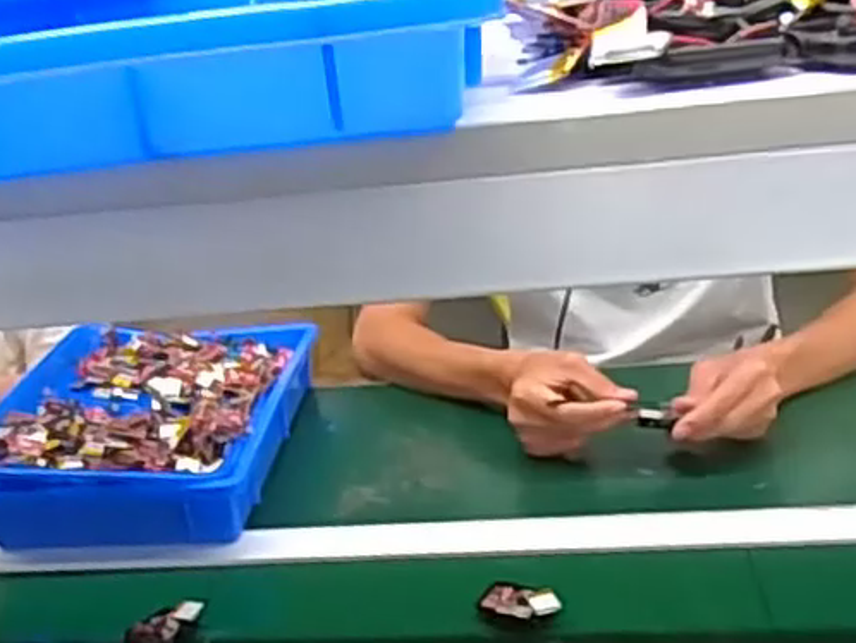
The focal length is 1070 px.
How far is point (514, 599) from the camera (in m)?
0.754
